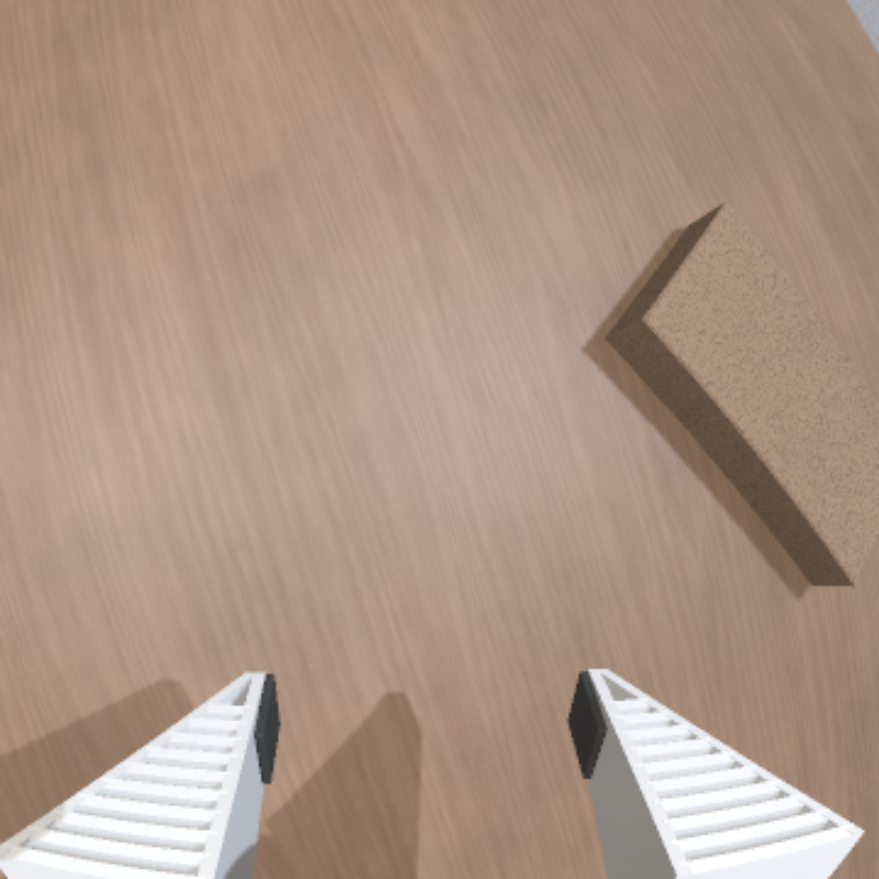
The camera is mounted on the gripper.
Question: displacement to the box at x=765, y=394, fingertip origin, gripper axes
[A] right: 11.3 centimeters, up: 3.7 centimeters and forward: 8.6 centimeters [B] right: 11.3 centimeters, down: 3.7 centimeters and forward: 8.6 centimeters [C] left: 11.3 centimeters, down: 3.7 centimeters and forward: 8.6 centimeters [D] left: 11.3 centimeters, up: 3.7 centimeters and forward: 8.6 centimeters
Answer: A

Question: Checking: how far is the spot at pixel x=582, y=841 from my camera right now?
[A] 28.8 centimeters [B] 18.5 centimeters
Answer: B

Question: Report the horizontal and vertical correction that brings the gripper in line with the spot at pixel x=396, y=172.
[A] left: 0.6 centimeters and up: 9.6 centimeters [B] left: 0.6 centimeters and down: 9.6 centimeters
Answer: A

